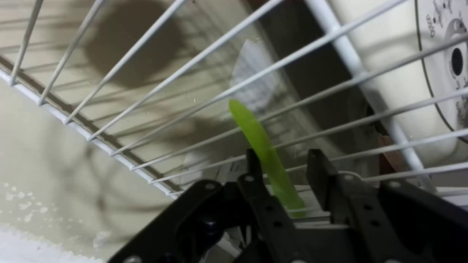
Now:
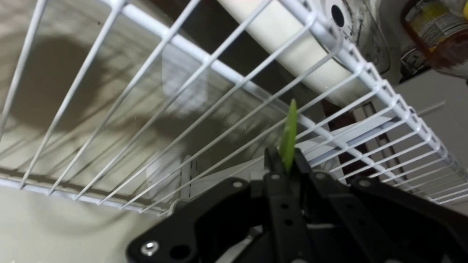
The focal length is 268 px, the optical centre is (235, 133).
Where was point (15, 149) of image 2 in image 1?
[76, 86]
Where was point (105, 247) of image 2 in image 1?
[119, 216]
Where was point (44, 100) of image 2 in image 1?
[120, 52]
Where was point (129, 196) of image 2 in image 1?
[160, 174]
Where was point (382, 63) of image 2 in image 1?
out of view
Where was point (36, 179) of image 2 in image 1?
[84, 122]
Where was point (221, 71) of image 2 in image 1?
[345, 50]
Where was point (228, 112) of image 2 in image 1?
[283, 130]
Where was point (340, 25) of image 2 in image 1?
[457, 73]
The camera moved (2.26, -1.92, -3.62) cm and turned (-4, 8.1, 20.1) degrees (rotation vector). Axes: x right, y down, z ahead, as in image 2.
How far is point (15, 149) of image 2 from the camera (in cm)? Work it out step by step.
Match in image 1: (76, 86)
Lens distortion: small
With the camera's turn undone = (76, 86) rotated by (4, -8.1, -20.1) degrees = (8, 132)
Parallax in y = 132 - 149 = -17 px
Pixels from centre = 132 - 133 = -1 px
Depth = (focal length · move down - pixels from centre · move ahead) / parallax = (268 · (-1.92) - (-1) · (-3.62)) / (-17) = (-514.56 - 3.62) / (-17) = -518.18 / (-17) = 30.5 cm
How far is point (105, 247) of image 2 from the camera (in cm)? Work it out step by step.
Match in image 1: (119, 216)
Lens distortion: small
With the camera's turn undone = (119, 216) rotated by (4, -8.1, -20.1) degrees = (110, 244)
Parallax in x = 110 - 105 = 5 px, too small to triangulate
Estimated depth ≈ 31.4 cm
